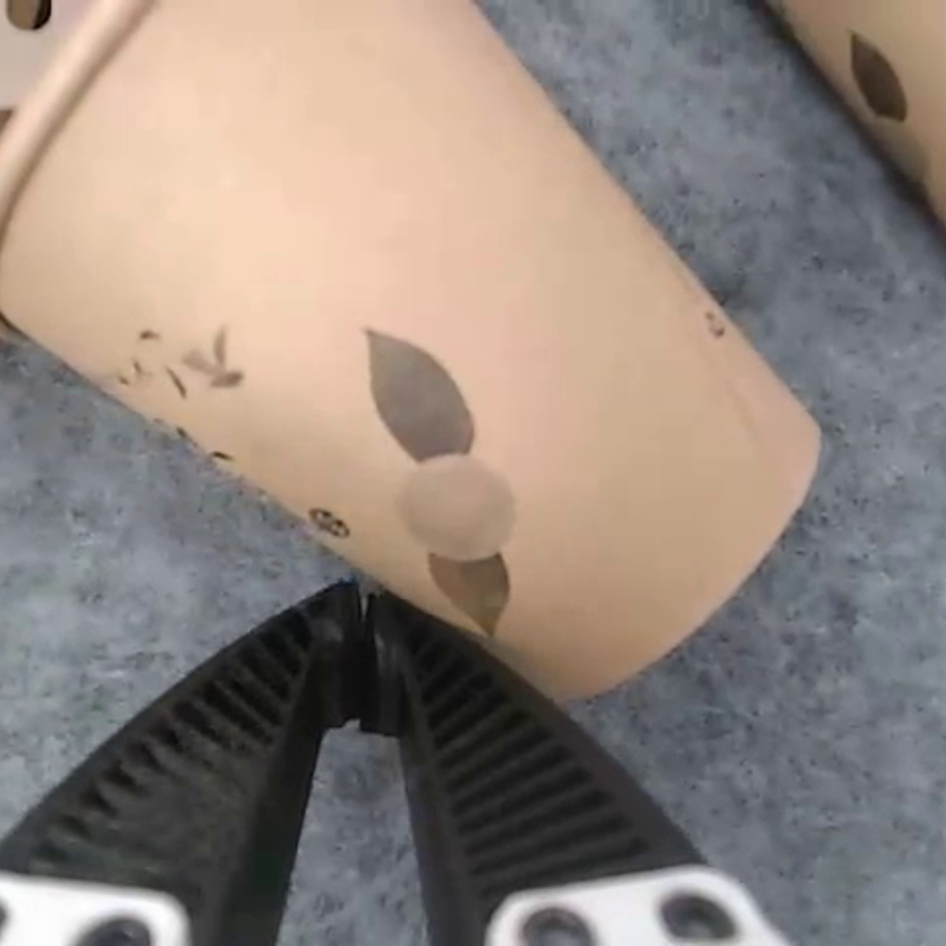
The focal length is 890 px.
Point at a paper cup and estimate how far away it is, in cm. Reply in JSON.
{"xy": [387, 316], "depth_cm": 9.6}
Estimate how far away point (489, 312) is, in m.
0.10
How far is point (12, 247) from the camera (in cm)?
9.7
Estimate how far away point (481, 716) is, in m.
0.10
